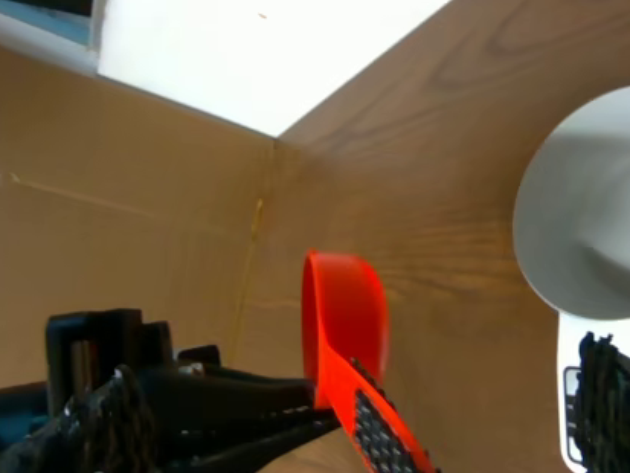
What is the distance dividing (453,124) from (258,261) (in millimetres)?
523

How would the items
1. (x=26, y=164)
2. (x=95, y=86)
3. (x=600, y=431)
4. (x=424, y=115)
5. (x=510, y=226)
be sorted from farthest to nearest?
(x=95, y=86) > (x=26, y=164) > (x=424, y=115) > (x=510, y=226) > (x=600, y=431)

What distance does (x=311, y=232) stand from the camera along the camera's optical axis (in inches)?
29.45

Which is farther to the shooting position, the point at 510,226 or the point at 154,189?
the point at 154,189

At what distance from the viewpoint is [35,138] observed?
84.8 cm

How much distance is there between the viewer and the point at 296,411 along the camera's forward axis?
0.193m

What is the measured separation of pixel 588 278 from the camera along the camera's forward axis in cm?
26.8

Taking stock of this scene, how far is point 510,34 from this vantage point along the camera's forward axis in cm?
45.2

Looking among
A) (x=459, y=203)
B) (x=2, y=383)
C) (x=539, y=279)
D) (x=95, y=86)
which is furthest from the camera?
(x=95, y=86)

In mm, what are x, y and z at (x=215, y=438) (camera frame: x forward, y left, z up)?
(183, 36, -73)

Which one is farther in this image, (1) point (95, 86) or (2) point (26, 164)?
(1) point (95, 86)

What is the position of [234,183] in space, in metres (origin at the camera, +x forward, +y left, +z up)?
(0.988, 0.157, 0.104)

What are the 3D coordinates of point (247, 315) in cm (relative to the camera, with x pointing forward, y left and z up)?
(90.7, 11.9, -14.1)

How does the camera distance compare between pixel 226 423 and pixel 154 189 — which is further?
pixel 154 189

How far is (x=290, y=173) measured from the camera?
899 mm

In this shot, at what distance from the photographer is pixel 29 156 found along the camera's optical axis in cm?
84.0

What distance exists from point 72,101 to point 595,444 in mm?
963

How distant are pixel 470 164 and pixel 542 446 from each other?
24.9 cm

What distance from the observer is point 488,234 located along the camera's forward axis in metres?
0.415

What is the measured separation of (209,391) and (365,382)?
69 millimetres

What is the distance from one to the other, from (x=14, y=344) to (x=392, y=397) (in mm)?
631

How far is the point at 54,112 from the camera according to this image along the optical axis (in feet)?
2.834

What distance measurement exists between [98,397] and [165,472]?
97 millimetres
